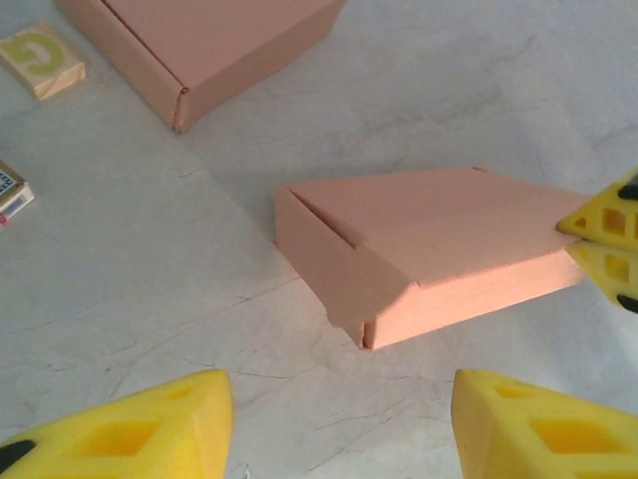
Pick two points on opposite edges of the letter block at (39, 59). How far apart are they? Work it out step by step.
True size ~ 3.1 cm
Opposite edges: (18, 78), (61, 40)
Apparent size = sqrt((61 - 18)**2 + (78 - 40)**2) = 57 px
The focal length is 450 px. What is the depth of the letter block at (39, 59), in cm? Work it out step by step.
Distance from the camera = focal length * true size / apparent size = 450 * 3.1 / 57 = 24.5 cm
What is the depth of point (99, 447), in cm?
6.9
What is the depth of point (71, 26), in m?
0.255
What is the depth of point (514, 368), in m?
0.316
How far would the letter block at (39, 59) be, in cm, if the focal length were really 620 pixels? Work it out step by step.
Distance from the camera = focal length * true size / apparent size = 620 * 3.1 / 57 = 33.7 cm
